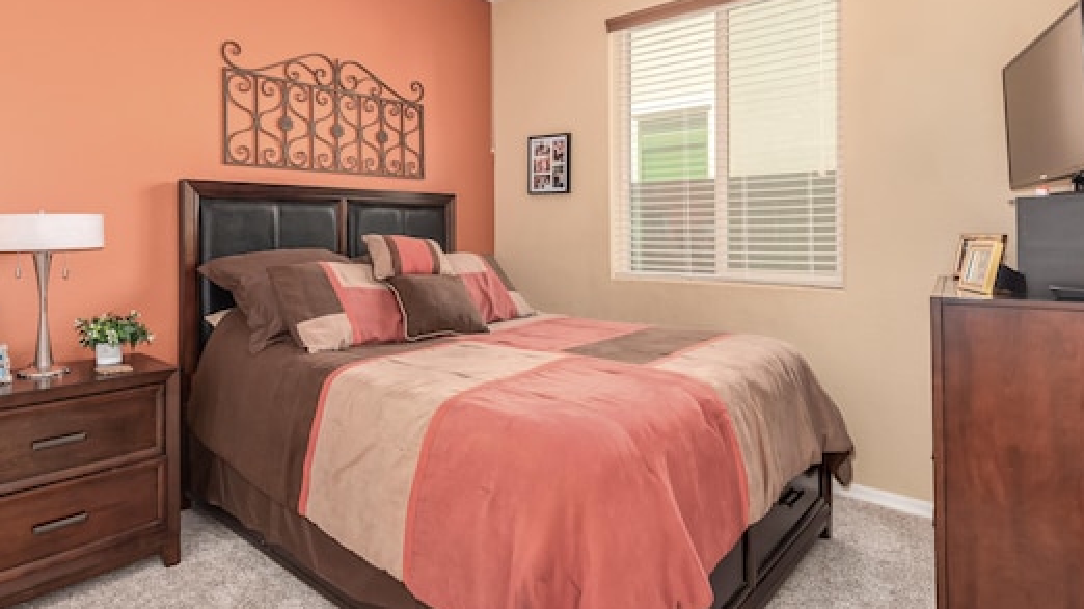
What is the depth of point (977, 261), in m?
1.76
